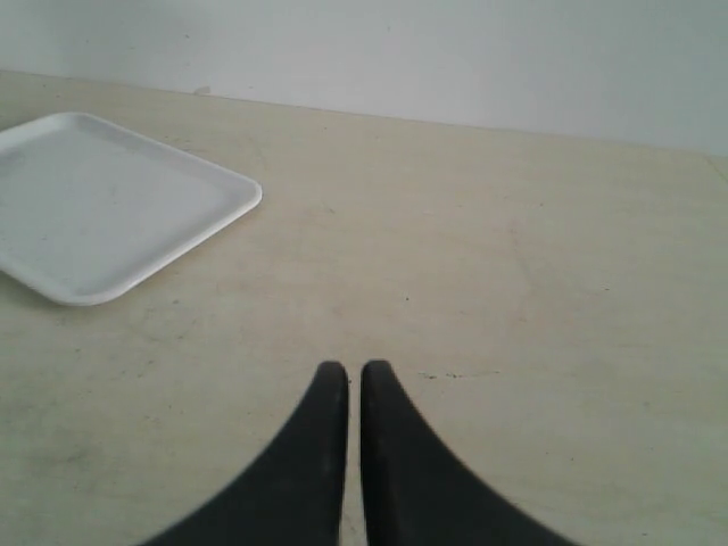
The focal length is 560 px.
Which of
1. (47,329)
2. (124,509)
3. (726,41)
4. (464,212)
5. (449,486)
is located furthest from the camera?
(726,41)

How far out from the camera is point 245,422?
300mm

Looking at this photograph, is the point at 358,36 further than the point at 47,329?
Yes

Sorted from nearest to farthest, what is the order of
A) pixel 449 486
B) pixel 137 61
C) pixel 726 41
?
pixel 449 486 < pixel 726 41 < pixel 137 61

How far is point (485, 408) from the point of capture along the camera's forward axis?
0.32 metres

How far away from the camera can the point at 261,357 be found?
338mm

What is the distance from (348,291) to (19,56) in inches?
21.57

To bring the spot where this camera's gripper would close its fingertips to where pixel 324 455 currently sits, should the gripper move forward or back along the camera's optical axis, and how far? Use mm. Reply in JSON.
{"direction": "back", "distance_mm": 40}

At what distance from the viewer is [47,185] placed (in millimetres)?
479

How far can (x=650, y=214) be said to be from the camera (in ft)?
1.74

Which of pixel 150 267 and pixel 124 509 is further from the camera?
pixel 150 267

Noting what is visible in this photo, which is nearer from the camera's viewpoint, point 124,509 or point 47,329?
point 124,509

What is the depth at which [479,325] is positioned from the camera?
1.244 ft

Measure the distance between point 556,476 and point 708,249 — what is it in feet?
0.99

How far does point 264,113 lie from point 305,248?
27.9 cm

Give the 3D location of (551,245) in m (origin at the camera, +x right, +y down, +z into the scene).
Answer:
(0.158, -0.003, 0.472)

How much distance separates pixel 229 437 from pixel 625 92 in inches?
22.06

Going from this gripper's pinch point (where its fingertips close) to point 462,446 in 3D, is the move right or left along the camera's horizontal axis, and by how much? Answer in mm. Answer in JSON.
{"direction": "right", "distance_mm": 54}

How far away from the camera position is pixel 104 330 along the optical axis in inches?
13.68

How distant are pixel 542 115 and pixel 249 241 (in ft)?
1.30

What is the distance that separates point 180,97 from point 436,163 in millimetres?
319

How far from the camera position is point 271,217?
0.47 metres

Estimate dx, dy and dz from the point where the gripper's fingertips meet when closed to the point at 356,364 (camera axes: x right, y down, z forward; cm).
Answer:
(-0.3, 3.8, 22.0)

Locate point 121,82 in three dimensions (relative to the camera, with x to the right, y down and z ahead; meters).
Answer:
(-0.290, -0.200, 0.680)

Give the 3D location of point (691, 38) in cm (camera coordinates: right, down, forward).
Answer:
(33.7, -21.6, 58.0)

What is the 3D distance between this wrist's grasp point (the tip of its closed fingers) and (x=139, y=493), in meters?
0.19

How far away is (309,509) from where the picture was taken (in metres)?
0.07
